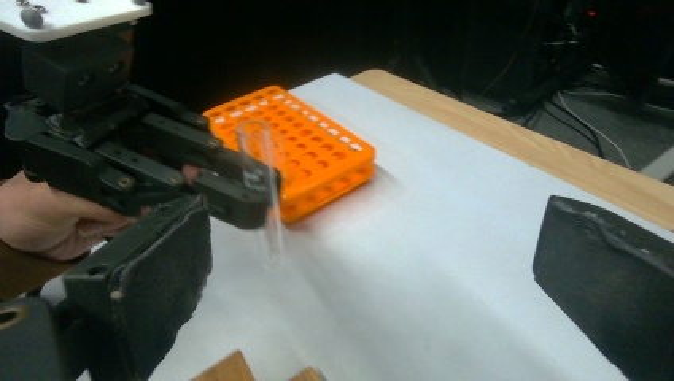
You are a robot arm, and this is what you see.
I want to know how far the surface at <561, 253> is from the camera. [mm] 78 mm
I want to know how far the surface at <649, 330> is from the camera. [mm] 62 mm
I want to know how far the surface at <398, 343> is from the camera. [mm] 261 mm
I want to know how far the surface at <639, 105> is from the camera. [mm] 1335 mm
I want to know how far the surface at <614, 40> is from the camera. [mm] 1587 mm
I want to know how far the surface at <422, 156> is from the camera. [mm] 430 mm
